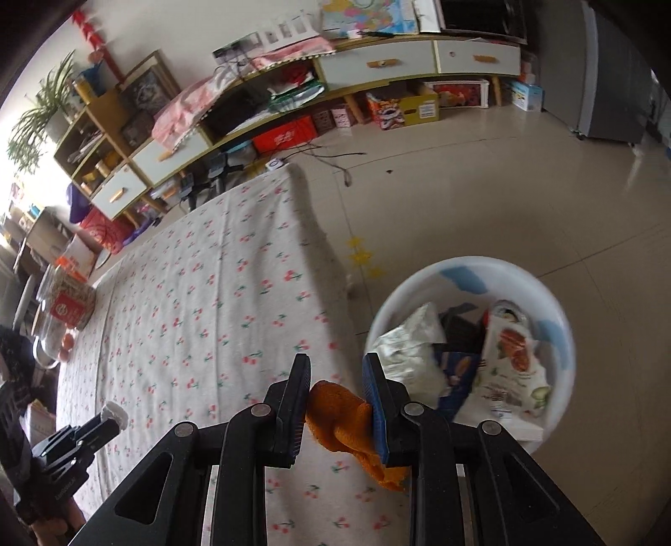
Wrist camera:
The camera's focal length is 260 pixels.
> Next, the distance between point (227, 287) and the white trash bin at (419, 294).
0.198 meters
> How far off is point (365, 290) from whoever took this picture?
0.580 meters
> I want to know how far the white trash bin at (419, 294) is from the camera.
0.227 meters
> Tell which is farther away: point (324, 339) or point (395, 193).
point (395, 193)
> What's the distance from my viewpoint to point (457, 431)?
0.066 meters
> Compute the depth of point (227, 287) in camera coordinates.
0.263 meters
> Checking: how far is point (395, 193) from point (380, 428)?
0.732 meters
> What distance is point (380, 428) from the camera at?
0.072 meters
